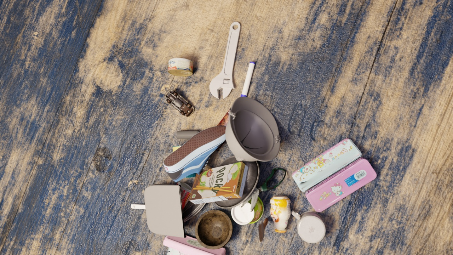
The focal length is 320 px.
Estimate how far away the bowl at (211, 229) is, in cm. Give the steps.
Edge pixels: (213, 209), (213, 249)
Physical span ≈ 12.7 cm
Apparent span = 249 - 209 = 40 px
Distance from the camera = focal length * physical span / apparent span = 320 * 12.7 / 40 = 101.6 cm
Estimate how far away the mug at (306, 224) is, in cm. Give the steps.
Edge pixels: (291, 211), (323, 238)
Physical span ≈ 12.5 cm
Apparent span = sqrt((323 - 291)^2 + (238 - 211)^2) = 42 px
Distance from the camera = focal length * physical span / apparent span = 320 * 12.5 / 42 = 95.2 cm
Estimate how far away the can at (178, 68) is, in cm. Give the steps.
Edge pixels: (167, 67), (193, 67)
Physical span ≈ 8.7 cm
Apparent span = 193 - 167 = 26 px
Distance from the camera = focal length * physical span / apparent span = 320 * 8.7 / 26 = 107.1 cm
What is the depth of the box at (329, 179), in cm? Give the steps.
Edge pixels: (307, 198), (367, 159)
Physical span ≈ 21.7 cm
Apparent span = sqrt((367 - 307)^2 + (198 - 159)^2) = 72 px
Distance from the camera = focal length * physical span / apparent span = 320 * 21.7 / 72 = 96.4 cm
